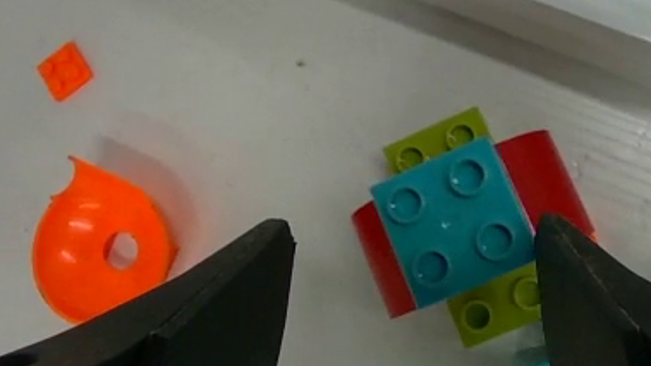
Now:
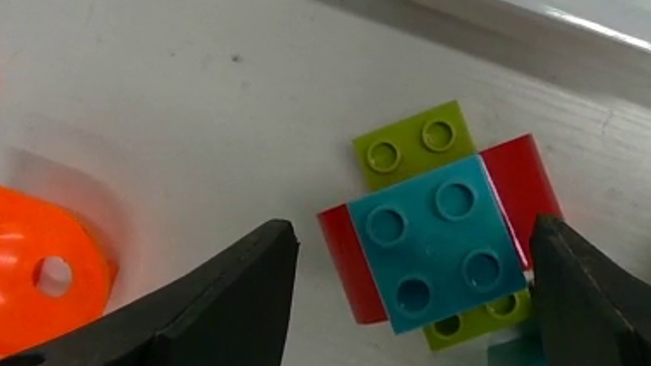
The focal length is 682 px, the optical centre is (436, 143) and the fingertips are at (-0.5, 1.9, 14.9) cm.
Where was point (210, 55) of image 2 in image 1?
[278, 60]
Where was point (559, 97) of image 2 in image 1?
[597, 109]
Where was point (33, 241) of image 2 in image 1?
[109, 216]
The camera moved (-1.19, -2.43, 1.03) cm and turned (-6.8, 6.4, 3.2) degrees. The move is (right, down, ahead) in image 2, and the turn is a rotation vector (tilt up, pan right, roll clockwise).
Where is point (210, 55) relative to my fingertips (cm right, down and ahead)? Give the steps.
Same point in image 1: (278, 60)
Lens distortion: small
Without the rotation = (278, 60) rotated by (6.8, -6.4, -3.2) degrees = (184, -16)
Shift in y = -16 - 55 = -71 px
Pixels from centre = -16 - 143 = -159 px
Depth = (focal length × move down - pixels from centre × move ahead) / shift = (682 × (-2.43) - (-159) × 1.03) / (-71) = (-1657.26 - (-163.77)) / (-71) = -1493.49 / (-71) = 21.0 cm
Right of the camera = (x - centre x) × depth / focal length = (210 - 436) × 21.0 / 682 = -7.0 cm
Down from the camera = (y - centre y) × depth / focal length = (55 - 143) × 21.0 / 682 = -2.7 cm
From the fingertips = (right, down, depth) - fingertips = (-7.0, -2.7, 21.0) - (-0.5, 1.9, 14.9) = (-6.5, -4.6, 6.1) cm
Between the fingers? no
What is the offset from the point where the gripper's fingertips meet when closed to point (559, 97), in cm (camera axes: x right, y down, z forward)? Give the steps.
Same point in image 1: (597, 109)
Lens distortion: small
Without the rotation = (597, 109) rotated by (6.8, -6.4, -3.2) degrees = (516, 22)
Shift in y = 22 - 97 = -75 px
Pixels from centre = 22 - 143 = -121 px
Depth = (focal length × move down - pixels from centre × move ahead) / shift = (682 × (-2.43) - (-121) × 1.03) / (-75) = (-1657.26 - (-124.63)) / (-75) = -1532.63 / (-75) = 20.4 cm
Right of the camera = (x - centre x) × depth / focal length = (559 - 436) × 20.4 / 682 = 3.7 cm
Down from the camera = (y - centre y) × depth / focal length = (97 - 143) × 20.4 / 682 = -1.4 cm
From the fingertips = (right, down, depth) - fingertips = (3.7, -1.4, 20.4) - (-0.5, 1.9, 14.9) = (4.2, -3.3, 5.5) cm
Between the fingers? no
